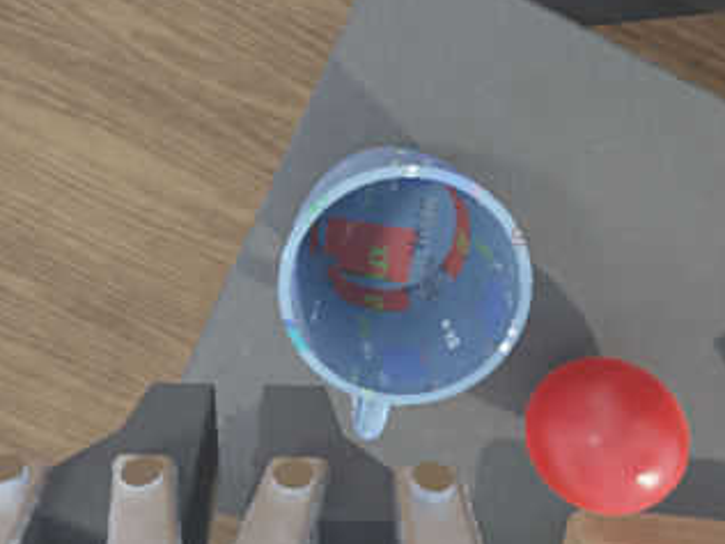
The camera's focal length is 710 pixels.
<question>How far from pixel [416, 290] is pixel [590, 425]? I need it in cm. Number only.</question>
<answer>9</answer>
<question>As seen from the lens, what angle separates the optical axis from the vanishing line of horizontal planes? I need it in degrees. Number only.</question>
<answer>73</answer>
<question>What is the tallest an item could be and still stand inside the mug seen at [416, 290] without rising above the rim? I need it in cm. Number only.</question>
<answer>9</answer>
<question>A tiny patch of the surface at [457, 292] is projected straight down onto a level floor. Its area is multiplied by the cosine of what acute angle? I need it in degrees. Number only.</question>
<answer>85</answer>
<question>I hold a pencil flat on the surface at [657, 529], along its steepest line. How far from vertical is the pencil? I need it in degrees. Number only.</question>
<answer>0</answer>
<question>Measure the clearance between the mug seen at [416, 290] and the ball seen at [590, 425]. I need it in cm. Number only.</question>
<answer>6</answer>
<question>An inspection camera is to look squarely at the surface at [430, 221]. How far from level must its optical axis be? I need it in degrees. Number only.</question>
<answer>90</answer>
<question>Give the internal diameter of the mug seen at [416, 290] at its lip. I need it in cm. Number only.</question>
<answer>8</answer>
